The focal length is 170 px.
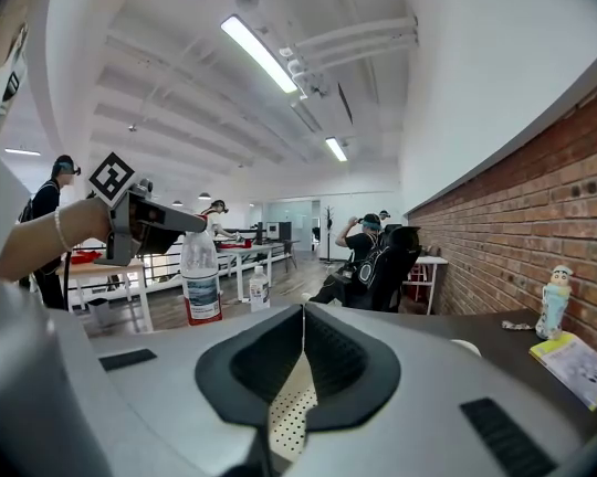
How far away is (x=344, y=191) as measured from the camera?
4.816 metres

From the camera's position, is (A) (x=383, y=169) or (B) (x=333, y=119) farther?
(A) (x=383, y=169)

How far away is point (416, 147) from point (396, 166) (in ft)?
8.633

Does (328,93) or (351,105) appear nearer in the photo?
(328,93)

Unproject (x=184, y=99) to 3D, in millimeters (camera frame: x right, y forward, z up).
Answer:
(-2317, 2276, 2679)

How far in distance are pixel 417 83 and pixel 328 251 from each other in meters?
4.478

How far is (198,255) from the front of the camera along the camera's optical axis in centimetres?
24.9

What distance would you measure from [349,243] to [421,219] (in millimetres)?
1831

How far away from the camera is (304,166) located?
5.218 metres

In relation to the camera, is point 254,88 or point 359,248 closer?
point 359,248

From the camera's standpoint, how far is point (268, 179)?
5658mm

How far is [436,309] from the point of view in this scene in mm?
1520

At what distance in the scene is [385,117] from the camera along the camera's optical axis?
2.450 meters

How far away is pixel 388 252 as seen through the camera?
1083mm

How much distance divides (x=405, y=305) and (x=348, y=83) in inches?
134.76

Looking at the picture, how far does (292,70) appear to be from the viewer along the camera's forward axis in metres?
1.280

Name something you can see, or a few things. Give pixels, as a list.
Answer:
- box (290, 416)
- held bottle (201, 274)

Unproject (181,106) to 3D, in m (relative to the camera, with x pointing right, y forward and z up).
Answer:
(-2.445, 2.408, 2.643)
